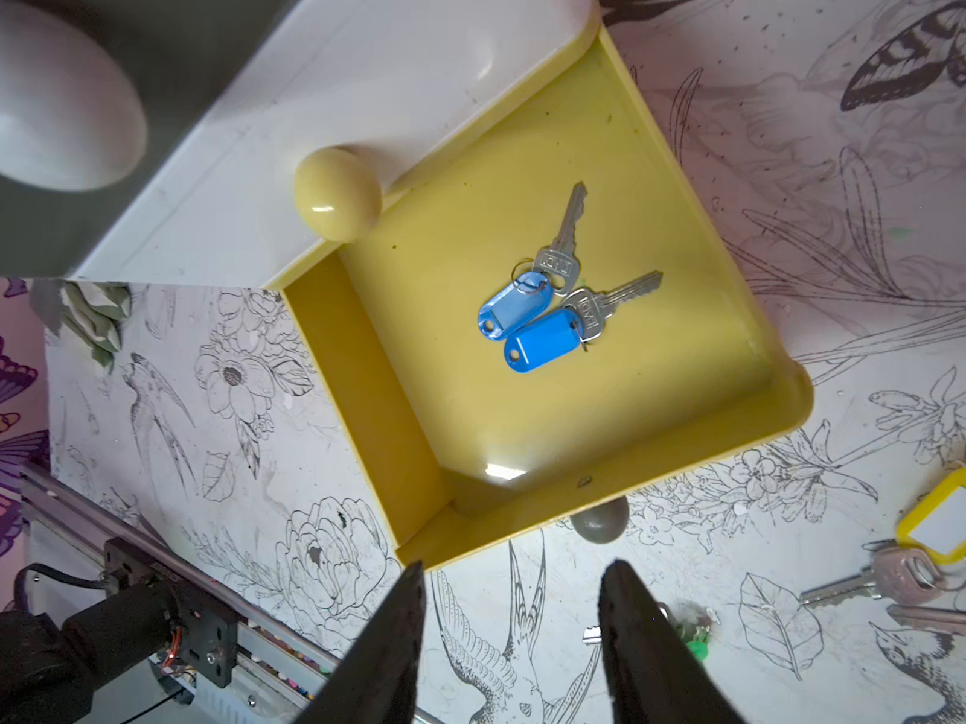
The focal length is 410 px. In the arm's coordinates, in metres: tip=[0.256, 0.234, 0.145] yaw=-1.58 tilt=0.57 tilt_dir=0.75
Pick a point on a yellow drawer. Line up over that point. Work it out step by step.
Yellow drawer: pixel (573, 432)
Spot straight below the gripper: (619, 443)
Offset right in the picture ≈ -0.025 m
Offset up in the picture ≈ 0.003 m
Picture right, in the arm's axes = (cos(yaw), sin(yaw)) = (cos(-1.58), sin(-1.58)) = (-0.009, -1.000)
Picture up, in the arm's axes = (-sin(yaw), cos(yaw)) = (1.000, -0.009)
Move = offset right × picture right + offset up × picture up = -0.025 × (-0.009, -1.000) + 0.003 × (1.000, -0.009) = (0.003, 0.025) m
Goal = tip + move = (0.256, 0.234) + (0.003, 0.025) = (0.259, 0.259) m
Length of the move = √(0.003² + 0.025²) = 0.025 m
Already lined up (within 0.02 m)? 0.025 ≥ 0.02, so no
